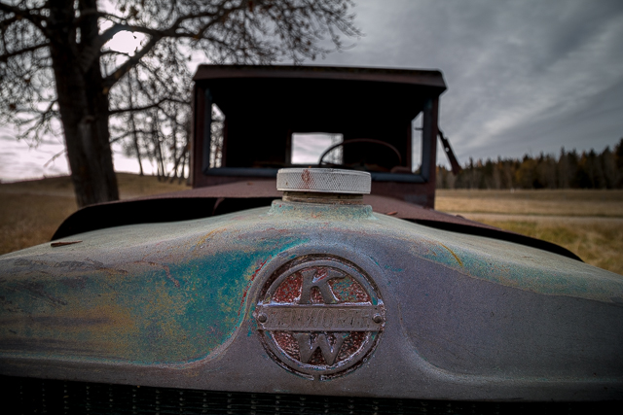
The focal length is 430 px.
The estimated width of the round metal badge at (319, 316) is 10.7 centimetres.
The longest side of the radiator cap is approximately 8.5 centimetres.
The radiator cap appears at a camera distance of 38.7 centimetres.
